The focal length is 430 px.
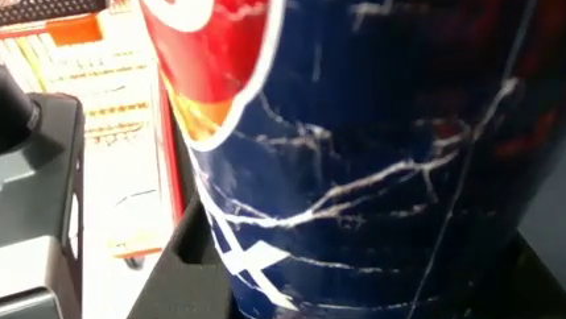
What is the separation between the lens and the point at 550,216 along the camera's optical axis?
226 millimetres

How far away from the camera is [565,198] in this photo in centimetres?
23.0

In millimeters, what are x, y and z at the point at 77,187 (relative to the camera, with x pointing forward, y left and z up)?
(447, 208, -28)

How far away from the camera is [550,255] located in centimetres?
21.3

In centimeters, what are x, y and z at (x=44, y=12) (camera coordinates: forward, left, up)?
(64.3, 35.1, 21.7)

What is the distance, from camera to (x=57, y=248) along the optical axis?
38.7cm

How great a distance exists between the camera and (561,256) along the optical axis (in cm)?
21.1

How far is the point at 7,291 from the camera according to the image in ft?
1.162

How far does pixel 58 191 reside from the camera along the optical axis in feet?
1.401

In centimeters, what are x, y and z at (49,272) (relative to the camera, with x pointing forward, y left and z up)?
(36.6, 19.2, -9.3)

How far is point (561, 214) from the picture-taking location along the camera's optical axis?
0.739 feet

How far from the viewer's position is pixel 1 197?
425 millimetres
